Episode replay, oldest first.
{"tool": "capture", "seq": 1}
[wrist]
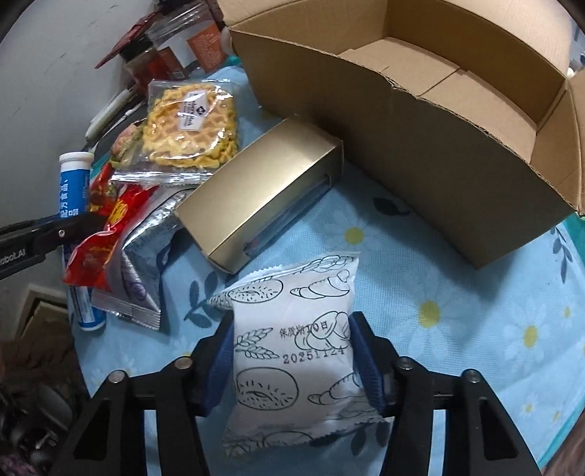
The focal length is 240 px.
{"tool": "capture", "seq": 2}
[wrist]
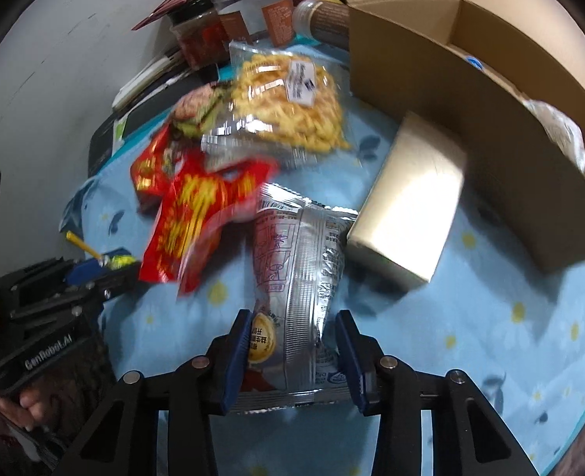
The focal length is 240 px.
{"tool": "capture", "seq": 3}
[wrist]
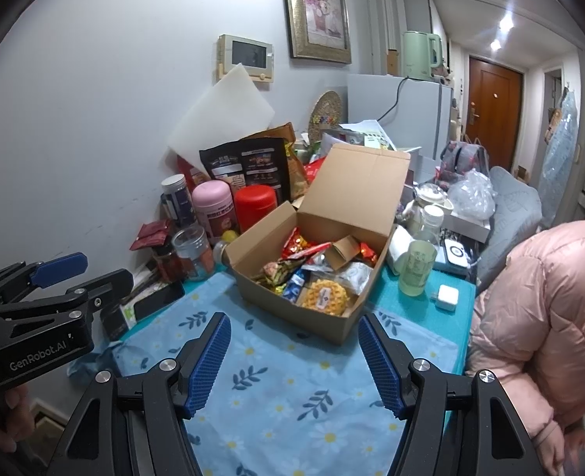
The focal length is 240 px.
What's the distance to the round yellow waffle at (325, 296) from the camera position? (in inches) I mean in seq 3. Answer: 16.8 in
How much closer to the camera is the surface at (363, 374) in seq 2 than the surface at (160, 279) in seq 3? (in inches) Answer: 19.3 in
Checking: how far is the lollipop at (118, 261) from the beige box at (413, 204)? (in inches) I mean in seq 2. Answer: 7.6 in
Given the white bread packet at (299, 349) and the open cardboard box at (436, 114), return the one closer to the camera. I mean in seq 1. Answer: the open cardboard box
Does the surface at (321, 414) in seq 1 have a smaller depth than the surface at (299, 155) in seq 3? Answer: yes
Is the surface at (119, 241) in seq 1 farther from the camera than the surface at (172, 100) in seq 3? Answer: no
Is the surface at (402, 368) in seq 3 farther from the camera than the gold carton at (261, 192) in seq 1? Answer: no
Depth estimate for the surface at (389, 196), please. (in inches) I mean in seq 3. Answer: 20.5 in
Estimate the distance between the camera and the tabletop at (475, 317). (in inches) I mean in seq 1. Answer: 4.3 in
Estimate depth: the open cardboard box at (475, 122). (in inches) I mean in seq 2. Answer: 3.9 in
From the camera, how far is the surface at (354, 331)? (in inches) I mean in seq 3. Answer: 15.9 in
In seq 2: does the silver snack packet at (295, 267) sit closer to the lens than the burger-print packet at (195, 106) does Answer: yes
